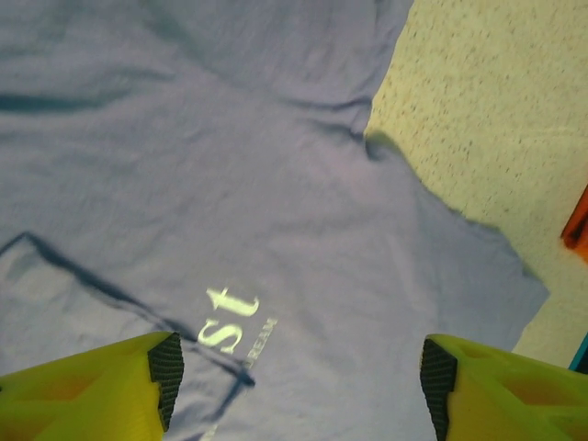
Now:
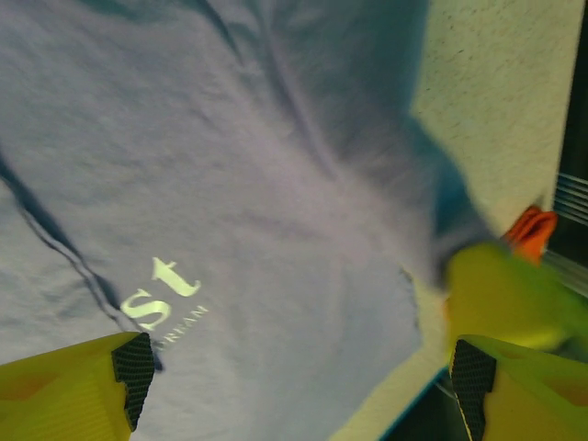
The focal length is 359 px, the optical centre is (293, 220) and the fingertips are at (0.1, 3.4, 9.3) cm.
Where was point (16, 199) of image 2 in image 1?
[78, 279]
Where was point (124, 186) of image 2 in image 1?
[155, 241]
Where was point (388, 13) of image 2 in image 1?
out of view
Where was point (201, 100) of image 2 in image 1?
[186, 147]
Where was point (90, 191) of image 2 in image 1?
[131, 255]
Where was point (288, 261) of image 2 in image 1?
[338, 254]
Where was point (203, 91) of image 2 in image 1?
[183, 139]
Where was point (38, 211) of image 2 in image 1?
[99, 283]
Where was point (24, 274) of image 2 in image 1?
[110, 334]
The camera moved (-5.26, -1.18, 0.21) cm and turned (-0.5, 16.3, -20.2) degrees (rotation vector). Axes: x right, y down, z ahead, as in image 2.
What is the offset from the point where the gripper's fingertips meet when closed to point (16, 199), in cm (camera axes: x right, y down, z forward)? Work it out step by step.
Match in image 1: (78, 279)
Lens distortion: small
With the camera's turn undone = (78, 279) rotated by (0.5, -16.3, 20.2) degrees = (-102, 171)
Disparity in x = -102 - 16 = -118 px
Pixels from centre = -102 - 293 = -395 px
Depth = (focal length * move right - pixels from centre * move ahead) / disparity = (359 * (-5.26) - (-395) * 0.21) / (-118) = (-1888.34 - (-82.95)) / (-118) = -1805.39 / (-118) = 15.3 cm
Right of the camera: about -12.0 cm
Down from the camera: about -0.9 cm
Offset = (right, down, depth) - fingertips = (-12.0, -0.9, 15.3) - (0.1, 3.4, 9.3) = (-12.1, -4.3, 6.0) cm
Would the fingertips close on that exact spot? no
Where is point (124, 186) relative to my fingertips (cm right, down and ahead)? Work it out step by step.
Match in image 1: (155, 241)
Lens distortion: small
With the camera's turn undone = (155, 241) rotated by (0.5, -16.3, 20.2) degrees = (24, 164)
Disparity in x = 24 - 124 = -100 px
Pixels from centre = 24 - 293 = -269 px
Depth = (focal length * move right - pixels from centre * move ahead) / disparity = (359 * (-5.26) - (-269) * 0.21) / (-100) = (-1888.34 - (-56.49)) / (-100) = -1831.85 / (-100) = 18.3 cm
Right of the camera = (x - centre x) * depth / focal length = (124 - 293) * 18.3 / 359 = -8.6 cm
Down from the camera = (y - centre y) * depth / focal length = (186 - 220) * 18.3 / 359 = -1.7 cm
Offset = (right, down, depth) - fingertips = (-8.6, -1.7, 18.3) - (0.1, 3.4, 9.3) = (-8.7, -5.1, 9.0) cm
Would the fingertips close on that exact spot? no
